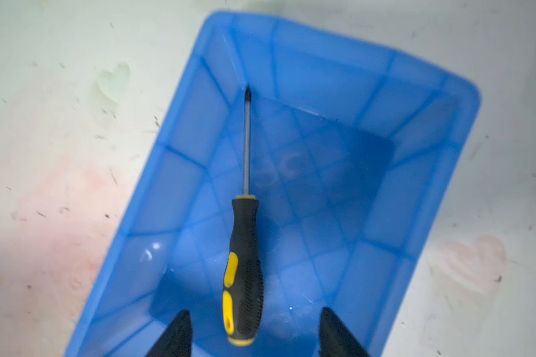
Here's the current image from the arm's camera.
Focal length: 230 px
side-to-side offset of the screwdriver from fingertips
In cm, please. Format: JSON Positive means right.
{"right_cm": -0.4}
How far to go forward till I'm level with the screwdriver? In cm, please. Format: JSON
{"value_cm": 2.7}
